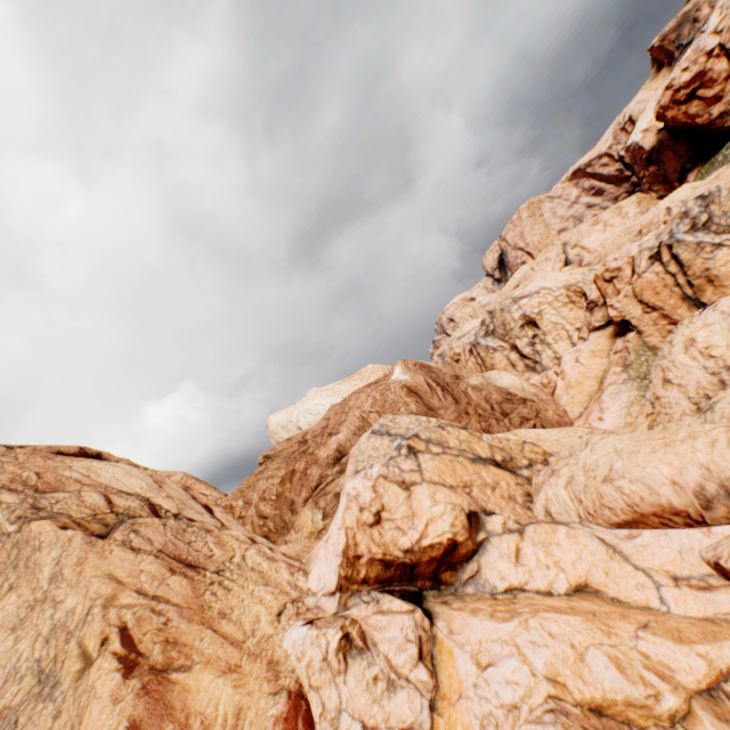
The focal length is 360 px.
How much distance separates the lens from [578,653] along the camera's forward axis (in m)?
7.54

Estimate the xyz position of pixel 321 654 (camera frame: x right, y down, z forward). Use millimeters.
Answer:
(-1176, 7742, 9773)

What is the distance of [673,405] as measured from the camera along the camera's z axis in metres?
11.3

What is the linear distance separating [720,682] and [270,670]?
9.63 meters

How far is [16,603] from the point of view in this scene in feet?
30.1

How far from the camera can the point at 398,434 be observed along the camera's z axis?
16.8 metres

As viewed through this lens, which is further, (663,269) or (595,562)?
(663,269)

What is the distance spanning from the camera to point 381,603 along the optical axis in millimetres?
10516

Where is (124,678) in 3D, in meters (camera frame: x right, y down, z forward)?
(-4.98, 6.50, 7.58)

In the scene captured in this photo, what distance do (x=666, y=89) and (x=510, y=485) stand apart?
68089 millimetres

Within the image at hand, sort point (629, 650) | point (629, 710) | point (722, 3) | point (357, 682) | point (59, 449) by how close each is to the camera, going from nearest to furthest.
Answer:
point (629, 710) → point (629, 650) → point (357, 682) → point (59, 449) → point (722, 3)

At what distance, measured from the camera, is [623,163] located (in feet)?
236

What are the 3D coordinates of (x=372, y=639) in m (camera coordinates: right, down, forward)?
(0.20, 7.33, 9.76)

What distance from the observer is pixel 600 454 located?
11.9 m

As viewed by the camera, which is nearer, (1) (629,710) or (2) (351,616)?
(1) (629,710)

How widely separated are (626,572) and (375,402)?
13718mm

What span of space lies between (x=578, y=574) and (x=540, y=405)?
709 inches

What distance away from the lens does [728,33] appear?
1746 inches

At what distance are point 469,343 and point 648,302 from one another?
29669 millimetres

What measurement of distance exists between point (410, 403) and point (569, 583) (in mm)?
11939

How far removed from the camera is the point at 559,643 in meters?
7.81

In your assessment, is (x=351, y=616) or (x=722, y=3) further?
(x=722, y=3)

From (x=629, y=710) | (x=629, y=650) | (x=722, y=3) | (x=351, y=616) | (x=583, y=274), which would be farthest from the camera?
(x=722, y=3)
